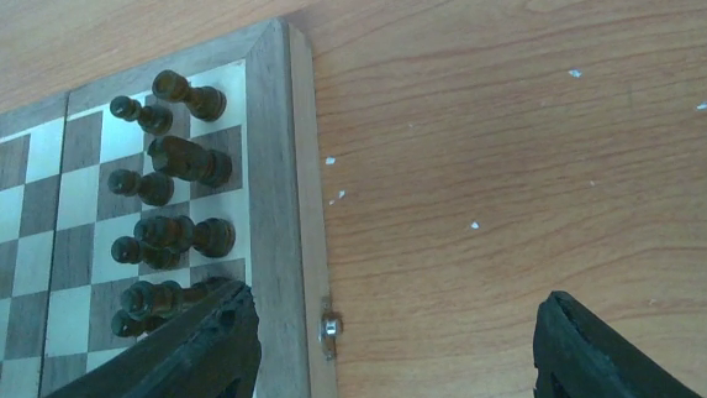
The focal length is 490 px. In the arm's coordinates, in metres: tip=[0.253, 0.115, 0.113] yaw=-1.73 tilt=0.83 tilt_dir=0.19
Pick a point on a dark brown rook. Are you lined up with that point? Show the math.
Dark brown rook: at (204, 101)
Where the gripper would land, going straight down: (499, 296)
Gap right in the picture ≈ -0.123 m
Gap up in the picture ≈ 0.087 m
Picture right, in the arm's axes = (cos(yaw), sin(yaw)) = (cos(-1.73), sin(-1.73)) = (-0.159, -0.987)
Picture up, in the arm's axes = (-sin(yaw), cos(yaw)) = (0.987, -0.159)
Move = gap right * picture right + gap up * picture up = -0.123 * (-0.159, -0.987) + 0.087 * (0.987, -0.159) = (0.105, 0.108) m
New position = tip + move = (0.253, 0.115) + (0.105, 0.108) = (0.358, 0.223) m
Length of the move = sqrt(0.105^2 + 0.108^2) = 0.151 m
Lined up (within 0.02 m)? 0.151 >= 0.02, so no
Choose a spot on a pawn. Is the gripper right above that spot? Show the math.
Pawn: at (154, 118)
Where the gripper would land, going straight down: (499, 296)
Gap right in the picture ≈ -0.154 m
Gap up in the picture ≈ 0.083 m
Picture right, in the arm's axes = (cos(yaw), sin(yaw)) = (cos(-1.73), sin(-1.73)) = (-0.159, -0.987)
Picture up, in the arm's axes = (-sin(yaw), cos(yaw)) = (0.987, -0.159)
Move = gap right * picture right + gap up * picture up = -0.154 * (-0.159, -0.987) + 0.083 * (0.987, -0.159) = (0.106, 0.139) m
New position = tip + move = (0.253, 0.115) + (0.106, 0.139) = (0.359, 0.254) m
Length of the move = sqrt(0.106^2 + 0.139^2) = 0.175 m
Lined up (within 0.02 m)? 0.175 >= 0.02, so no
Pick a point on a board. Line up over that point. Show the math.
Board: at (64, 287)
Where the gripper would land, going straight down: (499, 296)
Gap right in the picture ≈ -0.209 m
Gap up in the picture ≈ 0.004 m
Picture right, in the arm's axes = (cos(yaw), sin(yaw)) = (cos(-1.73), sin(-1.73)) = (-0.159, -0.987)
Picture up, in the arm's axes = (-sin(yaw), cos(yaw)) = (0.987, -0.159)
Move = gap right * picture right + gap up * picture up = -0.209 * (-0.159, -0.987) + 0.004 * (0.987, -0.159) = (0.037, 0.206) m
New position = tip + move = (0.253, 0.115) + (0.037, 0.206) = (0.290, 0.321) m
Length of the move = sqrt(0.037^2 + 0.206^2) = 0.209 m
Already lined up (within 0.02 m)? 0.209 >= 0.02, so no
